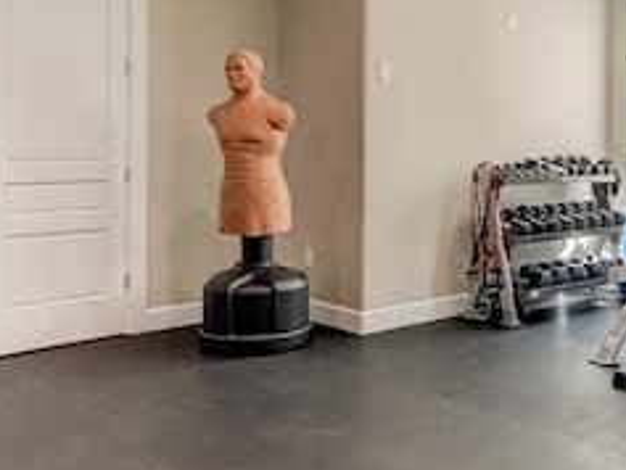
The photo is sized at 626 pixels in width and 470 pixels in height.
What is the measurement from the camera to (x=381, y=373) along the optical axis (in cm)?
418

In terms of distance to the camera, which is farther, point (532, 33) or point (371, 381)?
point (532, 33)

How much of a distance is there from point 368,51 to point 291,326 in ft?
5.57

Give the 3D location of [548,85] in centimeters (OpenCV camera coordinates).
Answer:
(181, -114, 586)

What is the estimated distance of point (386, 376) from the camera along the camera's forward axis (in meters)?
4.13

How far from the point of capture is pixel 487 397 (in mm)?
3699

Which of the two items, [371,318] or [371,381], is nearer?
[371,381]

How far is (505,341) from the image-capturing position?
4745 mm

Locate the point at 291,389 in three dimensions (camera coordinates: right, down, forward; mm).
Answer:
(-64, 709, 3987)

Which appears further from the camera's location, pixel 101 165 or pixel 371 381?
pixel 101 165

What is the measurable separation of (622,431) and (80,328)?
3258 mm

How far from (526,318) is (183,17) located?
9.81 ft

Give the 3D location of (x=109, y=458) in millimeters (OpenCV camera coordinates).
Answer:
(-697, 789, 3258)

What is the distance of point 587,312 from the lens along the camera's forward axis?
5494 mm

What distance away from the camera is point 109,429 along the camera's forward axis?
3584 mm

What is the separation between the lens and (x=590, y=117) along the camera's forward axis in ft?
20.3

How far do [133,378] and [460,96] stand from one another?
268 cm

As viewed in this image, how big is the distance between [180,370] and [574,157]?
3.25 m

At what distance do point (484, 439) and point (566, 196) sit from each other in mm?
3292

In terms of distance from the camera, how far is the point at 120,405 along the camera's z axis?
3.90 meters

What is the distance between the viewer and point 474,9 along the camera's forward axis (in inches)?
212
